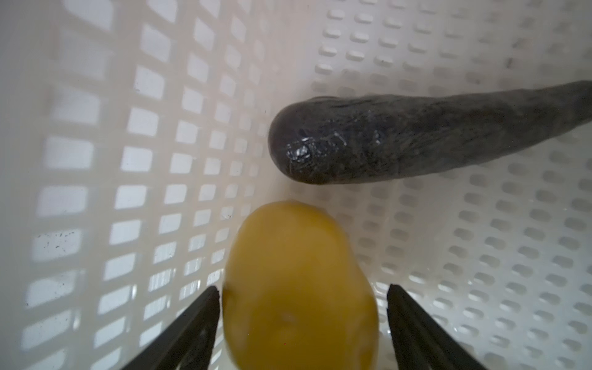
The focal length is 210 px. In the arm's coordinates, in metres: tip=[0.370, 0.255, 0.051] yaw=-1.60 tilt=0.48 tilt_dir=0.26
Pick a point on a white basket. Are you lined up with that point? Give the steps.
White basket: at (144, 160)
Where the gripper would land: (309, 266)
Offset right in the picture ≈ -0.042 m
Offset up in the picture ≈ 0.056 m
Picture right, in the arm's axes = (cos(yaw), sin(yaw)) = (cos(-1.60), sin(-1.60)) = (-0.029, -1.000)
Picture up, in the arm's axes = (-sin(yaw), cos(yaw)) = (1.000, -0.029)
Move = offset right × picture right + offset up × picture up = -0.042 × (-0.029, -1.000) + 0.056 × (1.000, -0.029) = (0.057, 0.040) m
Goal = tip + move = (0.370, 0.255) + (0.057, 0.040) = (0.427, 0.295) m
Distance to move = √(0.057² + 0.040²) = 0.070 m
Lined up (within 0.02 m)? 0.070 ≥ 0.02, so no
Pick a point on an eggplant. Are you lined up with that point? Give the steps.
Eggplant: at (400, 141)
Where the gripper would land: (309, 266)
Offset right in the picture ≈ 0.041 m
Offset up in the picture ≈ 0.065 m
Picture right, in the arm's axes = (cos(yaw), sin(yaw)) = (cos(-1.60), sin(-1.60)) = (-0.029, -1.000)
Picture up, in the arm's axes = (-sin(yaw), cos(yaw)) = (1.000, -0.029)
Move = offset right × picture right + offset up × picture up = 0.041 × (-0.029, -1.000) + 0.065 × (1.000, -0.029) = (0.064, -0.043) m
Goal = tip + move = (0.370, 0.255) + (0.064, -0.043) = (0.434, 0.212) m
Distance to move = √(0.064² + (-0.043)²) = 0.077 m
Lined up (within 0.02 m)? 0.077 ≥ 0.02, so no
